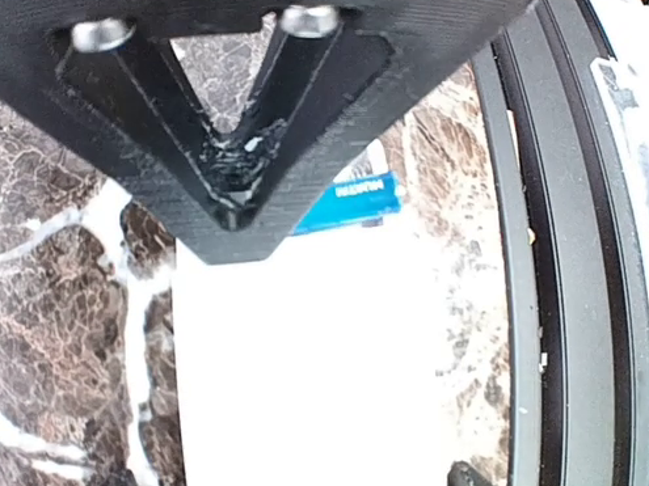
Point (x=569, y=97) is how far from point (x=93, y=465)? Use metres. 0.196 m
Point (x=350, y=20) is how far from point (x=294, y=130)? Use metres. 0.026 m
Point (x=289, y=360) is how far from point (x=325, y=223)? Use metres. 0.032 m
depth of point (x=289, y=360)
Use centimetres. 10.0 cm
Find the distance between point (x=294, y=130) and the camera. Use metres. 0.068 m
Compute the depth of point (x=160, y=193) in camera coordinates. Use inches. 2.7 in
